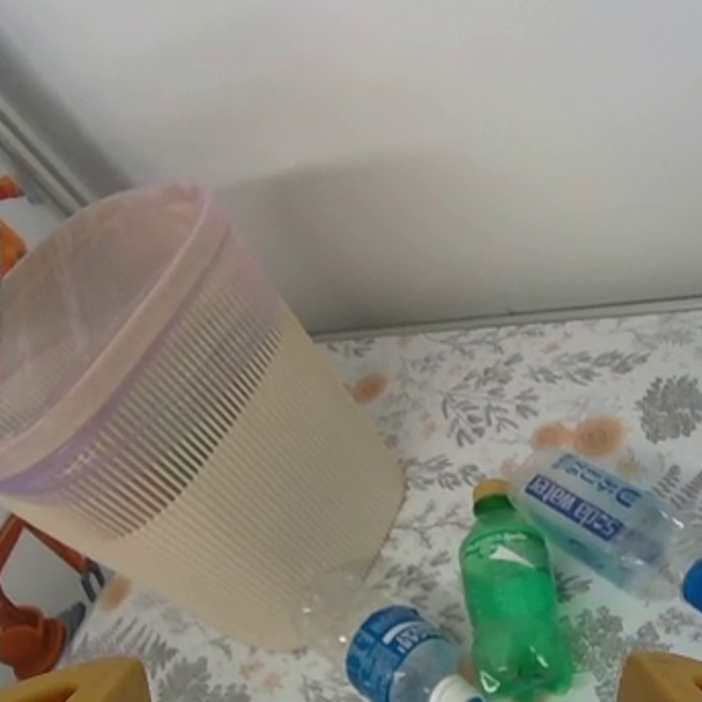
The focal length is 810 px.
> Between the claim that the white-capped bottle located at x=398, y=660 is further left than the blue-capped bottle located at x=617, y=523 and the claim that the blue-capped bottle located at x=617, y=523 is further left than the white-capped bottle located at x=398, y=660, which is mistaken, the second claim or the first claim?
The second claim.
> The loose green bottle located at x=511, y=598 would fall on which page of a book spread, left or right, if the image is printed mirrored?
Left.
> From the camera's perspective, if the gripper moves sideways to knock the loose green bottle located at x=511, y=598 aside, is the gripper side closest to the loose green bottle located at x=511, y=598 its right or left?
Right.
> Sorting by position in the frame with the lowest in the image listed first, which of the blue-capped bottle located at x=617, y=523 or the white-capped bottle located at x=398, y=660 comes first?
The white-capped bottle.
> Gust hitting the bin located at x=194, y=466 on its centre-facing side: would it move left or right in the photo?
Left.
